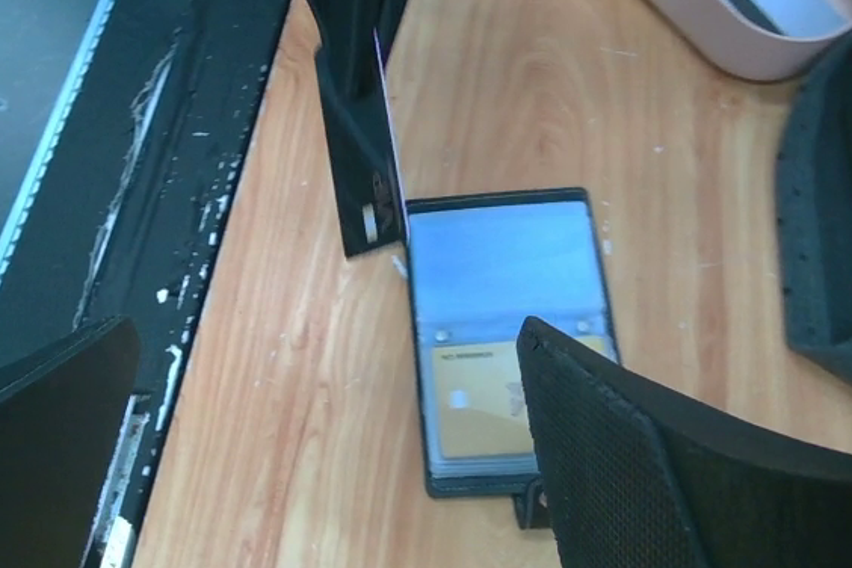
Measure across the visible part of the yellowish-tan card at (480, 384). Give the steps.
Actual size ≈ 5.2 cm
Edges: (477, 345), (486, 455)
Size in pixels = √((486 - 477)² + (455 - 345)²) = 110 px
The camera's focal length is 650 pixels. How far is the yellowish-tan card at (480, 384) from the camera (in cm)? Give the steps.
Depth = focal length × actual size / size in pixels = 650 × 5.2 / 110 = 30.7 cm
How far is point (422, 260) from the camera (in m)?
0.349
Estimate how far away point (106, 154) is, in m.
0.397
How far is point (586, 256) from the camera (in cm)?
34.1
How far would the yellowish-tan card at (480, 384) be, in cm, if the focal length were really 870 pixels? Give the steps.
Depth = focal length × actual size / size in pixels = 870 × 5.2 / 110 = 41.1 cm
